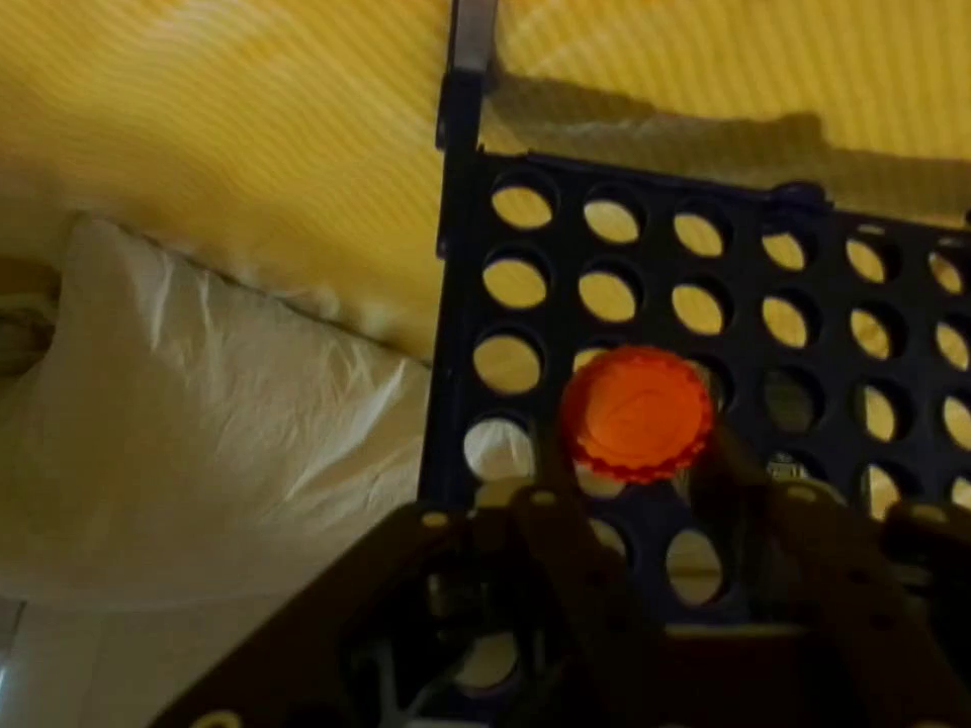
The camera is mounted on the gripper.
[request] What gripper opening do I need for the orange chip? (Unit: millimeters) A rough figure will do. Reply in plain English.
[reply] Measured across, the orange chip comes to 32 millimetres.
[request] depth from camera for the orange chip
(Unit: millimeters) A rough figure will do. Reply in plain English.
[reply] The depth at the orange chip is 151 millimetres.
